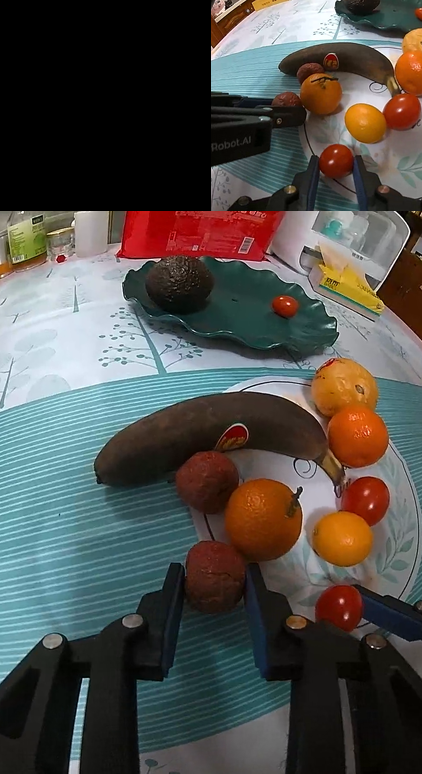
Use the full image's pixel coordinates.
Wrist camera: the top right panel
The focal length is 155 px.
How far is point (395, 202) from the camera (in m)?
0.066
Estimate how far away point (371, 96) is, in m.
0.160
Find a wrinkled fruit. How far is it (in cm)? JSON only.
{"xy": [286, 99], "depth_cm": 14.0}
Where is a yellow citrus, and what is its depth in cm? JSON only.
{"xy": [365, 123], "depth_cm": 11.7}
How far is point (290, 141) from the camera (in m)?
0.150
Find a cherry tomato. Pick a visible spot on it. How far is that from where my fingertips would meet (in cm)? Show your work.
Where the fingertips would meet: at (337, 162), depth ≈ 12.9 cm
Cherry tomato: at (336, 164), depth ≈ 10.9 cm
Forward = object depth − fingertip depth = 10.9 − 12.9 = -2.0 cm
Right of the fingertips ≈ 0.0 cm
Down from the fingertips ≈ -0.4 cm
Distance = √(forward² + right² + down²) = √((-2.0)² + 0.0² + (-0.4)²) = 2.0 cm
